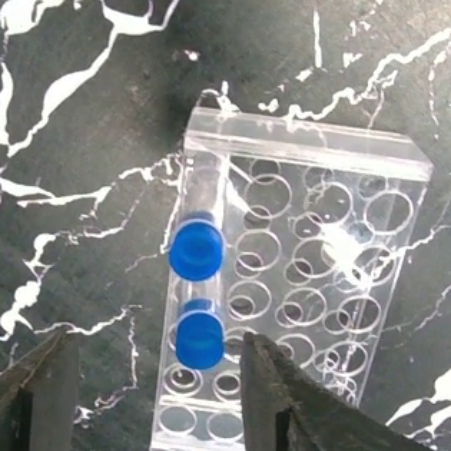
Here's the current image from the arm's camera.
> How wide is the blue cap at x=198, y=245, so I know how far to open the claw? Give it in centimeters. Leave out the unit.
1.4
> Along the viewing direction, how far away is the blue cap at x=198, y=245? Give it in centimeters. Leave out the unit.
14.7
